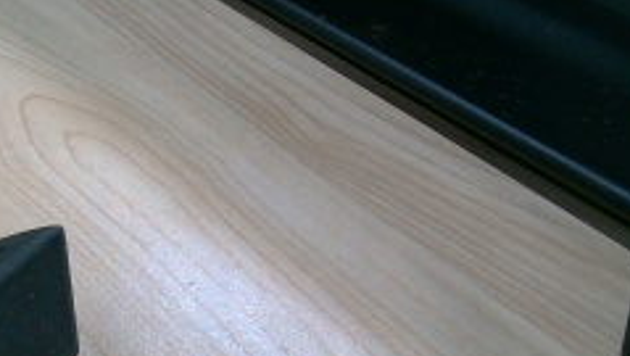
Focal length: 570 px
Camera distance of the spot at pixel (75,178)? Reply in plain English.
The depth is 23.4 cm.
Camera distance of the spot at pixel (67,212)? Reply in plain English.
The depth is 22.2 cm.
Camera distance of the spot at pixel (275,291)? Reply in plain English.
The depth is 21.4 cm.
Camera distance of the spot at pixel (291,241)? Reply in plain English.
The depth is 23.1 cm.
